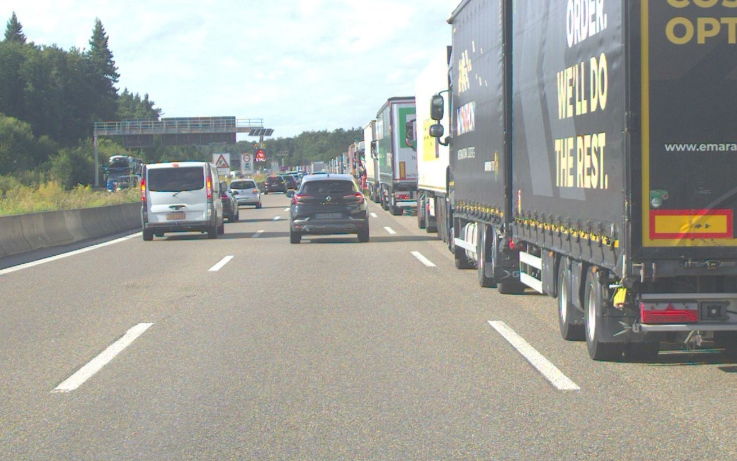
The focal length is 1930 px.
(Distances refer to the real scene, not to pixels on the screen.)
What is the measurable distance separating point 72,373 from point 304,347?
2735mm

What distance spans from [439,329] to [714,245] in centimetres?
608

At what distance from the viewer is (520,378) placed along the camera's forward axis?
47.5ft

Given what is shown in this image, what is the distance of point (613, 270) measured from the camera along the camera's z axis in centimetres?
1471

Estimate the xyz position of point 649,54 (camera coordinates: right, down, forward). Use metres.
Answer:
(1.89, -1.18, 12.96)

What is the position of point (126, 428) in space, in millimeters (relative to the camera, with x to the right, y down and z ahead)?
(-1482, 1198, 11775)

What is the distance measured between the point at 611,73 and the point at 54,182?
139 ft

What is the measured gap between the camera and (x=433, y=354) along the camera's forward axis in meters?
16.3

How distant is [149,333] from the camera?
18.5 m

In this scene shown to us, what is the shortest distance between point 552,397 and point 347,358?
10.1 ft

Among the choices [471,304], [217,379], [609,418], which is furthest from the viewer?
[471,304]

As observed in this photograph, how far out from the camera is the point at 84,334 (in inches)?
728

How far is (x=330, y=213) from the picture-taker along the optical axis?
42056 mm

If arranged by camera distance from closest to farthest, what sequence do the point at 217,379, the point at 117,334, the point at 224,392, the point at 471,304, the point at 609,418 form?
the point at 609,418 → the point at 224,392 → the point at 217,379 → the point at 117,334 → the point at 471,304

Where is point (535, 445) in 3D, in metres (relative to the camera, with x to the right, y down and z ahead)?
(0.95, 1.22, 10.99)

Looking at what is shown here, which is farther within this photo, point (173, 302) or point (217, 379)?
point (173, 302)

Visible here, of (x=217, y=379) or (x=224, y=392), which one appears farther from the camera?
(x=217, y=379)

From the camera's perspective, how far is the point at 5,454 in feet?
34.7

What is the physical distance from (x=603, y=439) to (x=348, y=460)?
1.69m

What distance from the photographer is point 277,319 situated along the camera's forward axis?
791 inches

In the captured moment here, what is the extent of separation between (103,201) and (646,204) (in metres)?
44.8

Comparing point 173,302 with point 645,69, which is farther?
point 173,302

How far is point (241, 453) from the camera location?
1074 cm
